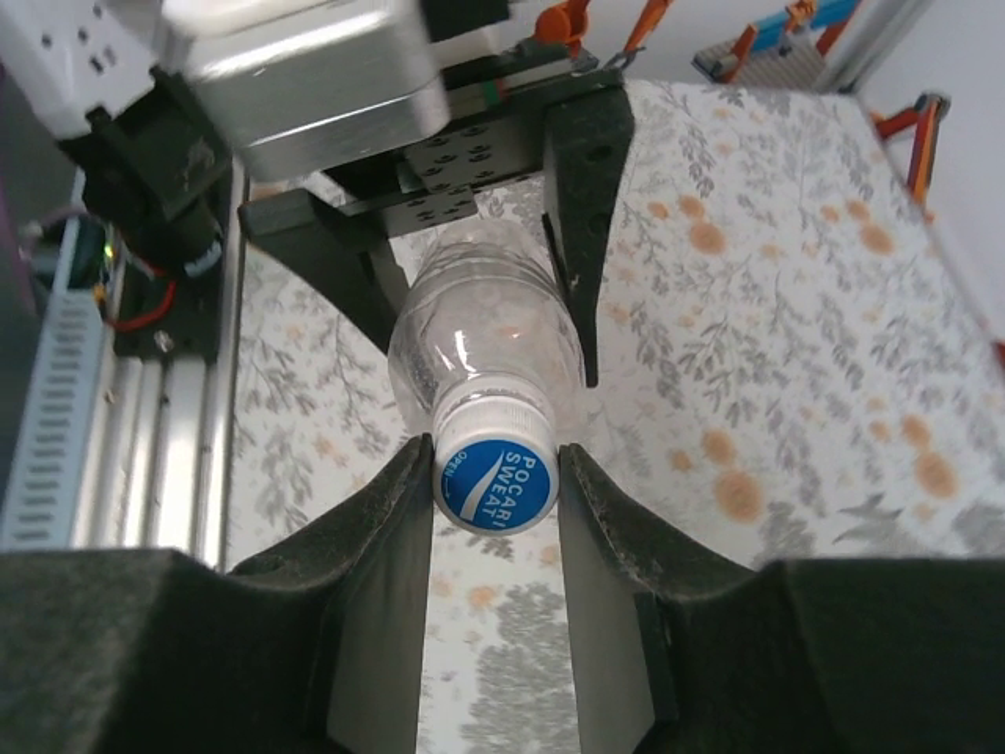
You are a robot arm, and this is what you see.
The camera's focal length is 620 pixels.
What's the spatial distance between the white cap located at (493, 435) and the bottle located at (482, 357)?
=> 49 mm.
